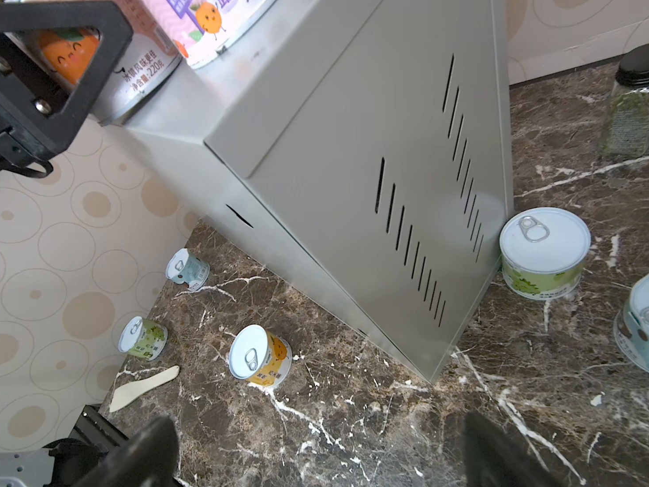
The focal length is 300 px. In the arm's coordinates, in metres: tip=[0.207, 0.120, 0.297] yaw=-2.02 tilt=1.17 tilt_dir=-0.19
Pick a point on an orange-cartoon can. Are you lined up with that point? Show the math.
Orange-cartoon can: at (140, 73)
Going straight down, the gripper lands at: (462, 471)
Error right in the picture: about -0.075 m
Error up in the picture: about 0.172 m
Picture right, in the arm's axes = (cos(yaw), sin(yaw)) = (cos(-2.02), sin(-2.02)) = (-0.434, -0.901)
Picture up, in the arm's axes = (-sin(yaw), cos(yaw)) = (0.901, -0.434)
Move = error right * picture right + error up * picture up = -0.075 * (-0.434, -0.901) + 0.172 * (0.901, -0.434) = (0.188, -0.007) m
New position = tip + move = (0.207, 0.120) + (0.188, -0.007) = (0.395, 0.113) m
Length of the move = sqrt(0.188^2 + (-0.007)^2) = 0.188 m
Lined up (within 0.02 m)? 0.188 >= 0.02, so no
